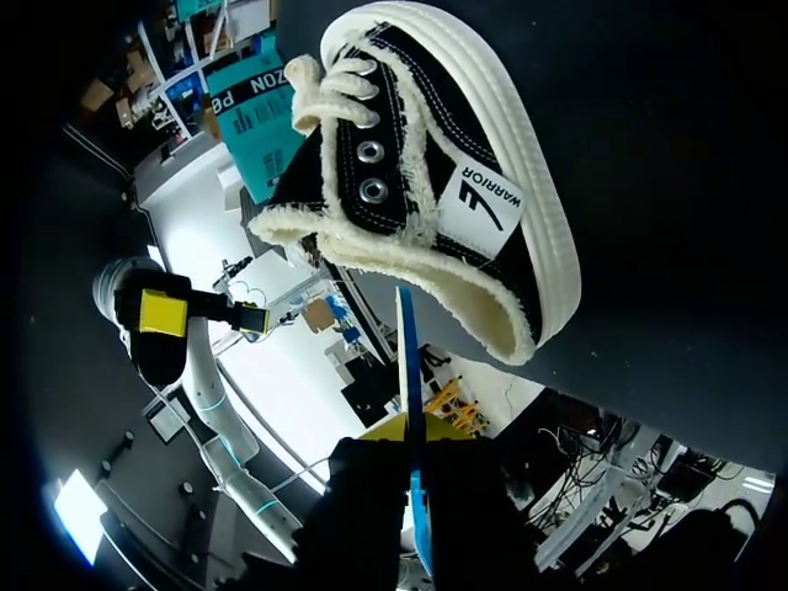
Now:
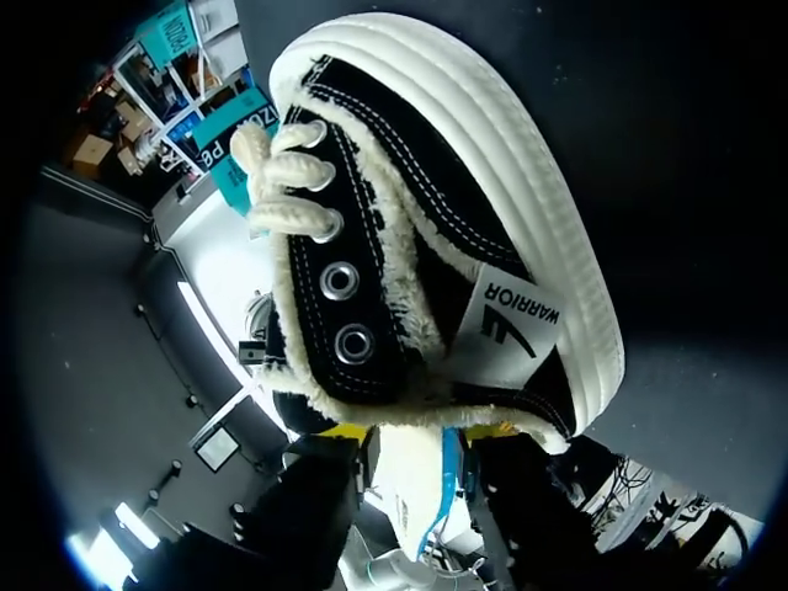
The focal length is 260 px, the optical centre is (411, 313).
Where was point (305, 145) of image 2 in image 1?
[359, 73]
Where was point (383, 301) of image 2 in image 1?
[398, 168]
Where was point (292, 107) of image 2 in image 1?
[353, 48]
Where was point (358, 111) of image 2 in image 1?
[403, 59]
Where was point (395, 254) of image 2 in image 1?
[412, 141]
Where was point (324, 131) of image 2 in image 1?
[374, 66]
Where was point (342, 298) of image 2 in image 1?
[370, 161]
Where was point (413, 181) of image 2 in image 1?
[432, 104]
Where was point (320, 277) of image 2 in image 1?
[357, 147]
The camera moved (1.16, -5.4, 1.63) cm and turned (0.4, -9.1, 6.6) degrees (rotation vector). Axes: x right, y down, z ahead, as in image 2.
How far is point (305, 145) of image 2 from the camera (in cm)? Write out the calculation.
In image 1: (359, 73)
Lens distortion: too large to triangulate
Estimated depth ≈ 7.0 cm
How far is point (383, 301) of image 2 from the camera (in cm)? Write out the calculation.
In image 1: (398, 168)
Lens distortion: too large to triangulate
Estimated depth ≈ 7.6 cm
